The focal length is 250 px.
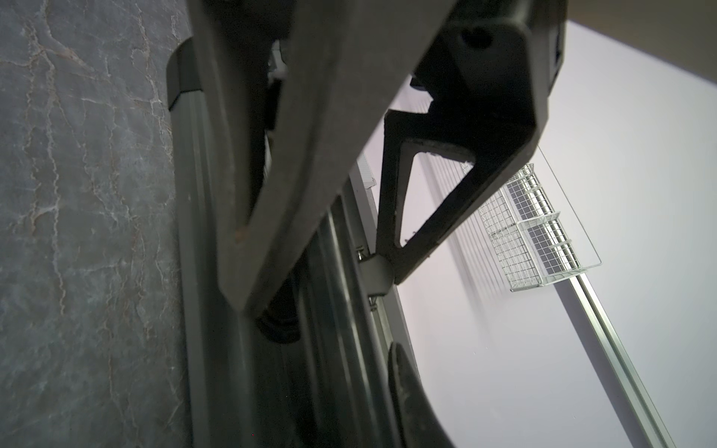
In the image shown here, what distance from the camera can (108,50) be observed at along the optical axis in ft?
0.796

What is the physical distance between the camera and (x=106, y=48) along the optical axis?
9.50 inches

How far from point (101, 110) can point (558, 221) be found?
2.362ft

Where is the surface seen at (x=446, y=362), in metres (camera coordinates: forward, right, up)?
(0.597, 0.204, -0.321)

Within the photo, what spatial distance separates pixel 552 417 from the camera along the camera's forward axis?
1.626 ft

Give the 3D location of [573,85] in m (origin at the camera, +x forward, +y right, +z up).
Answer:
(0.578, 0.491, 0.284)

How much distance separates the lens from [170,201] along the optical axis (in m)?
0.246

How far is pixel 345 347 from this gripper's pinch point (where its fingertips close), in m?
0.057

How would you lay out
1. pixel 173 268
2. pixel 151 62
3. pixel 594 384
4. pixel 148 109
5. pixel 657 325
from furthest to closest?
pixel 594 384
pixel 657 325
pixel 151 62
pixel 148 109
pixel 173 268

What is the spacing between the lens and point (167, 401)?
19.4cm

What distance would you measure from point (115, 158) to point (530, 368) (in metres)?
0.733

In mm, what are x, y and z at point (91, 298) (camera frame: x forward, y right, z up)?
(177, -190, -53)

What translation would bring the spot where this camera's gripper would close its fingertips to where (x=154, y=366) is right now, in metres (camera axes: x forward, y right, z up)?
(0.099, -0.160, -0.056)

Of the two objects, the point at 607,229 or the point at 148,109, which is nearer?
the point at 148,109

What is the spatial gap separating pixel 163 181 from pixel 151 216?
0.038m

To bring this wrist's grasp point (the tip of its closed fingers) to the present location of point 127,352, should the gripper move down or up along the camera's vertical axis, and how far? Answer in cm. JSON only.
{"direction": "down", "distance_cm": 4.1}

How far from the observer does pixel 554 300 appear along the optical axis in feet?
1.744

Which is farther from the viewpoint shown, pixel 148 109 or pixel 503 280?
pixel 503 280

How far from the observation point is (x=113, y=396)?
17.1 centimetres

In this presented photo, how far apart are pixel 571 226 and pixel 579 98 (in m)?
0.278

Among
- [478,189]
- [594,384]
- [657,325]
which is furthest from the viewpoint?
[594,384]

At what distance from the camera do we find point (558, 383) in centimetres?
50.3

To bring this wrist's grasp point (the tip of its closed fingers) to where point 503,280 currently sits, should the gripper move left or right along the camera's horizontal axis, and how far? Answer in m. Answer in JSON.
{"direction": "right", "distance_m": 0.331}

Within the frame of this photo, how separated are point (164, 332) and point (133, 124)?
0.603 ft

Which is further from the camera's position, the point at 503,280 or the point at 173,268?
the point at 503,280

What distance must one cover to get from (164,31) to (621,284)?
822 millimetres

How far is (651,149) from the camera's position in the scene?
19.33 inches
